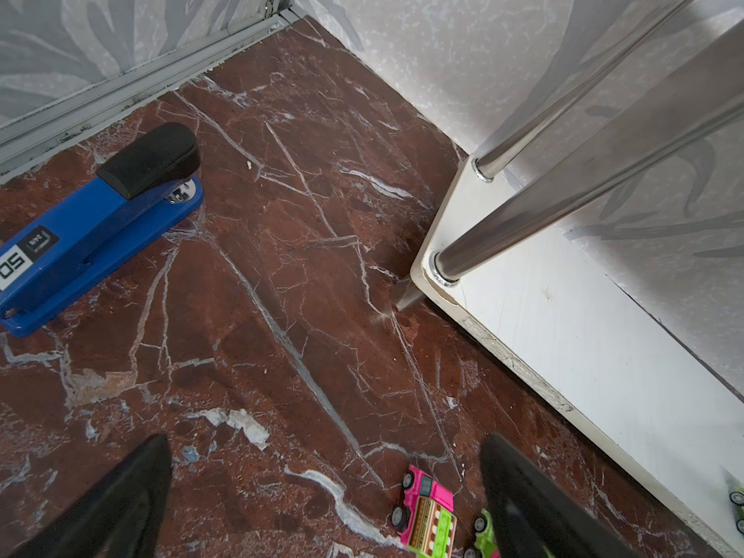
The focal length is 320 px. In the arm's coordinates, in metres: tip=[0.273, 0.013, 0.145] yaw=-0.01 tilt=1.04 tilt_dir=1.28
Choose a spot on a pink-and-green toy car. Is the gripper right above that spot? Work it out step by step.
Pink-and-green toy car: at (423, 519)
Where the gripper would land: (231, 462)
Gap right in the image ≈ 0.122 m
Gap up in the image ≈ -0.032 m
Image right, in the arm's axes = (cos(yaw), sin(yaw)) = (cos(-0.01), sin(-0.01)) = (1.000, -0.010)
Image up, in the arm's axes = (-sin(yaw), cos(yaw)) = (0.010, 1.000)
Move = gap right × image right + gap up × image up = 0.122 × (1.000, -0.010) + (-0.032) × (0.010, 1.000) = (0.122, -0.033) m
Goal = tip + move = (0.273, 0.013) + (0.122, -0.033) = (0.395, -0.020) m
Length of the move = √(0.122² + (-0.033)²) = 0.126 m
Lined up (within 0.02 m)? 0.126 ≥ 0.02, so no
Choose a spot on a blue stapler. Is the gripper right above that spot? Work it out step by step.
Blue stapler: at (107, 220)
Where the gripper would land: (231, 462)
Gap right in the image ≈ -0.098 m
Gap up in the image ≈ 0.117 m
Image right, in the arm's axes = (cos(yaw), sin(yaw)) = (cos(-0.01), sin(-0.01)) = (1.000, -0.010)
Image up, in the arm's axes = (-sin(yaw), cos(yaw)) = (0.010, 1.000)
Move = gap right × image right + gap up × image up = -0.098 × (1.000, -0.010) + 0.117 × (0.010, 1.000) = (-0.097, 0.118) m
Goal = tip + move = (0.273, 0.013) + (-0.097, 0.118) = (0.176, 0.131) m
Length of the move = √((-0.097)² + 0.118²) = 0.153 m
Lined up (within 0.02 m)? 0.153 ≥ 0.02, so no
